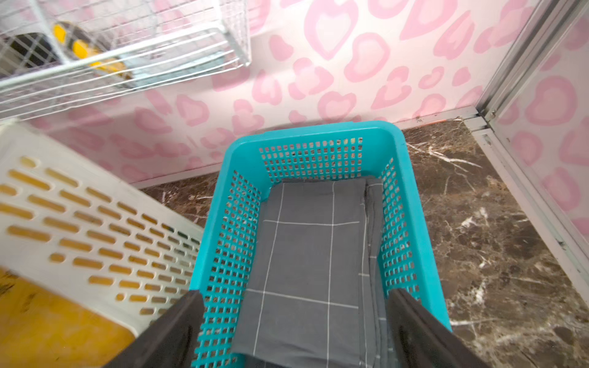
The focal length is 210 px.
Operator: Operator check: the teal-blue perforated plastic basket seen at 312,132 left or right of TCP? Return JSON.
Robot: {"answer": "right"}
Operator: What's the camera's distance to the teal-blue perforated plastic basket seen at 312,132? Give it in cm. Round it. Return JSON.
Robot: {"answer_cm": 31}
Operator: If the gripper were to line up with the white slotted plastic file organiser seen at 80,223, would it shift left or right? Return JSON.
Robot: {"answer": "left"}
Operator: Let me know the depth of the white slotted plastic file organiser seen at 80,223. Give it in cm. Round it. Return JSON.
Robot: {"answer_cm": 19}
